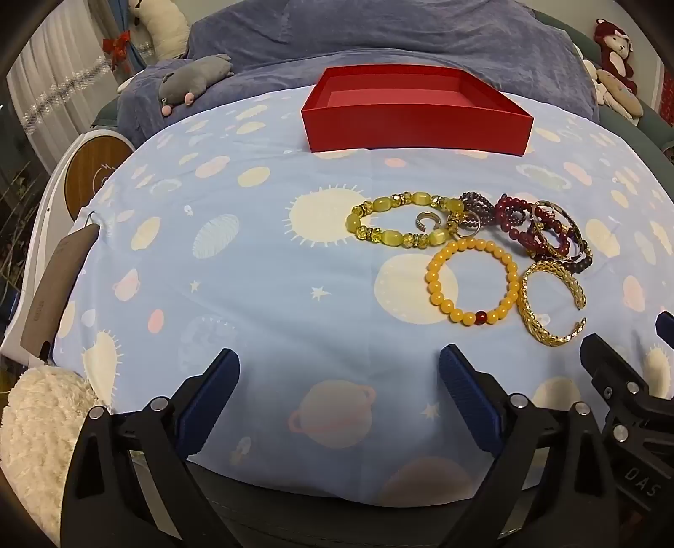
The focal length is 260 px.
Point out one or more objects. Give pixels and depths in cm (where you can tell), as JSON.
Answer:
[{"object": "gold open cuff", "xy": [526, 312], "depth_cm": 12.0}, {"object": "blue planet-print cloth", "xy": [261, 269], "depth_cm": 16.8}, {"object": "yellow bead bracelet", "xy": [434, 290]}, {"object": "red plush monkey", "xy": [617, 50]}, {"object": "empty red box", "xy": [415, 126], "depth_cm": 21.1}, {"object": "green-yellow bead bracelet", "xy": [358, 219]}]

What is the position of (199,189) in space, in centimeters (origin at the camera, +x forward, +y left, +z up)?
(24.4, 15.1, 9.2)

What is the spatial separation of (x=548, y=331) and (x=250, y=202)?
0.804 ft

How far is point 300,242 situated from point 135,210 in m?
0.255

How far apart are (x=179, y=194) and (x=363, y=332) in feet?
0.834

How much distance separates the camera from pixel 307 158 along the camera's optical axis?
242mm

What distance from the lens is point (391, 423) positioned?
10.5 centimetres

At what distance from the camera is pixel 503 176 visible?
195mm

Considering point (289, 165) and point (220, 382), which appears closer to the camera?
point (220, 382)

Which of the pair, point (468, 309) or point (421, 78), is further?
point (421, 78)

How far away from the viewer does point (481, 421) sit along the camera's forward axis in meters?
0.067

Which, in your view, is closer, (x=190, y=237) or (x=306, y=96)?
(x=190, y=237)

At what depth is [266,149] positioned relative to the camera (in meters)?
0.269

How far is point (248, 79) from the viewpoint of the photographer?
2.568 ft

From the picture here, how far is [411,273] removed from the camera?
0.152 meters

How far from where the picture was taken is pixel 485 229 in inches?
6.45

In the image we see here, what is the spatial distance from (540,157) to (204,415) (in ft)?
1.215

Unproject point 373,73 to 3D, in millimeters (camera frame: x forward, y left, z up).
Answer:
(340, -61, 340)
